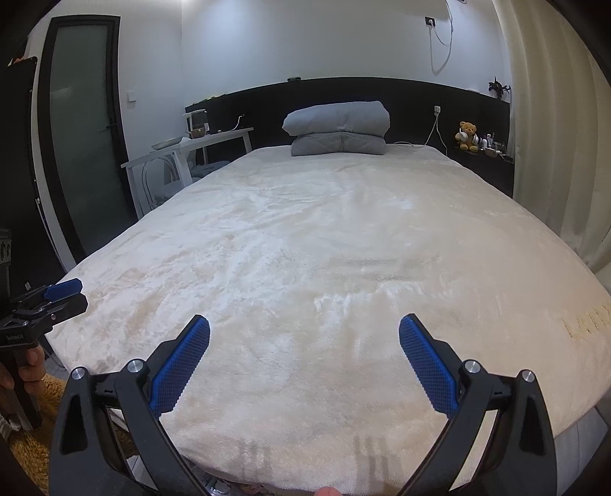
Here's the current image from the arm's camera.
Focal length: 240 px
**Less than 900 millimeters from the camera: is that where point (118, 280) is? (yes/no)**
Yes.

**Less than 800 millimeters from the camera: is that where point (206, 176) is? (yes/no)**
No.

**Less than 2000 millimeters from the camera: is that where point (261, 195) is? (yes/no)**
Yes.

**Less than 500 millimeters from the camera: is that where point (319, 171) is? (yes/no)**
No.

